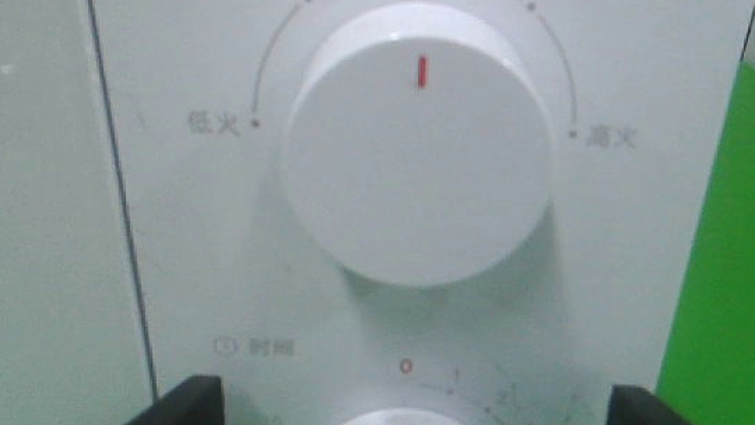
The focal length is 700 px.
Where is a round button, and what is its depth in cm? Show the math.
Position in the image: (417, 143)
Opposite edges: (405, 285), (429, 5)
Span in pixels = √((429 − 405)² + (285 − 5)²) = 281 px
Real span ≈ 3.8 cm
Distance = focal length × real span ÷ span in pixels = 700 × 3.8 ÷ 281 = 9.5 cm
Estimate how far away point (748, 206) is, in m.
0.51
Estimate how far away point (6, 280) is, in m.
0.11
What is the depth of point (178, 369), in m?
0.12
